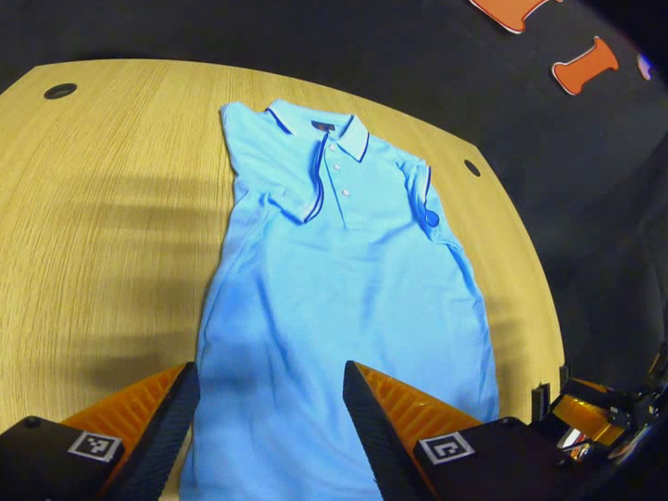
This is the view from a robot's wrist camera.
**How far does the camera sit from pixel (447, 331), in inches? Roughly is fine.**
That's 13 inches.

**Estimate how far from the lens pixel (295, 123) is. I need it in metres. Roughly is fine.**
Estimated at 0.39 metres.

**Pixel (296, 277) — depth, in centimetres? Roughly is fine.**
28 centimetres, roughly.

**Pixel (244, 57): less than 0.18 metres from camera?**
No

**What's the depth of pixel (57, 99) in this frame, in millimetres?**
Roughly 236 millimetres from the viewpoint.

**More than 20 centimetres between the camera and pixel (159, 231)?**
Yes

